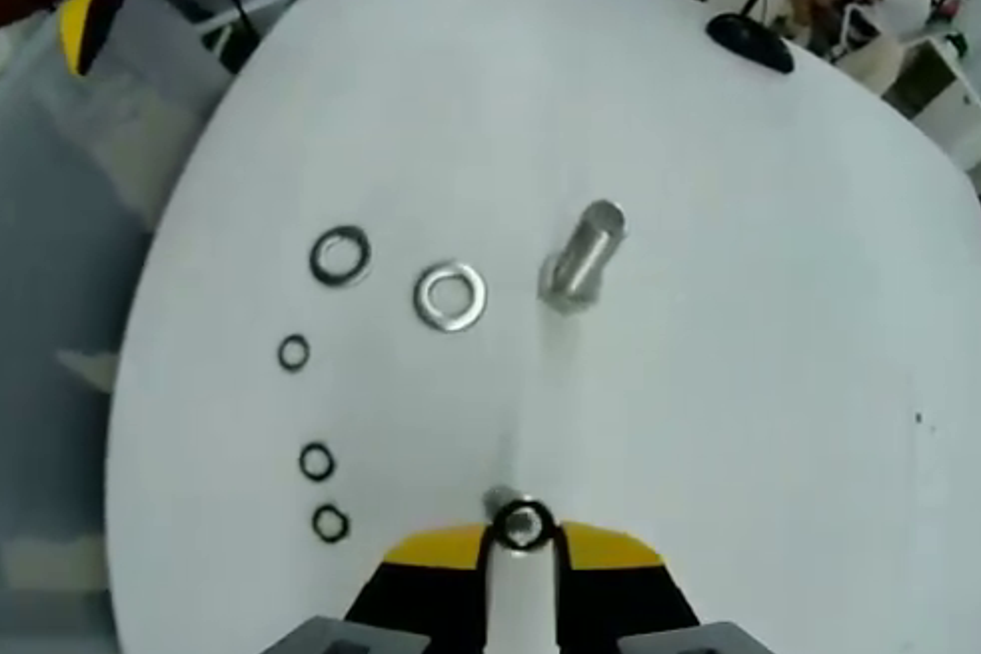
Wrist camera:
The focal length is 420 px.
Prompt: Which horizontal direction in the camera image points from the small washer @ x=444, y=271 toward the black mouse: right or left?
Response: right

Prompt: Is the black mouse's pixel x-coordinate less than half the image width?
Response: no

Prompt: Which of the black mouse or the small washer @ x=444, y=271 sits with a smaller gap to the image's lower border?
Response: the small washer

